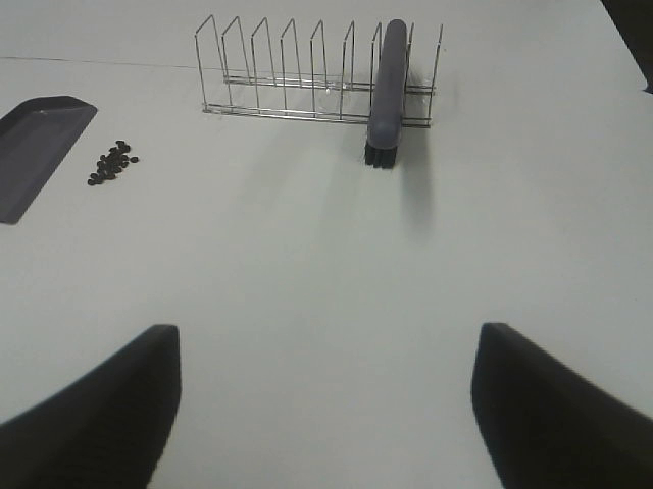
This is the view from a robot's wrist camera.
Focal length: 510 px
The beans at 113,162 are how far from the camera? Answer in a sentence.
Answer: The range from the camera to the beans at 113,162 is 23.3 inches.
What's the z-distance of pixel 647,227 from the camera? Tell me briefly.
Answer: The image puts pixel 647,227 at a depth of 19.9 inches.
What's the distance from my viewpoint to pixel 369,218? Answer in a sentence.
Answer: In this image, the depth of pixel 369,218 is roughly 20.6 inches.
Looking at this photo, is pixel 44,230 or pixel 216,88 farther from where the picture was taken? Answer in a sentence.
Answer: Out of pixel 44,230 and pixel 216,88, the one further from the camera is pixel 216,88.
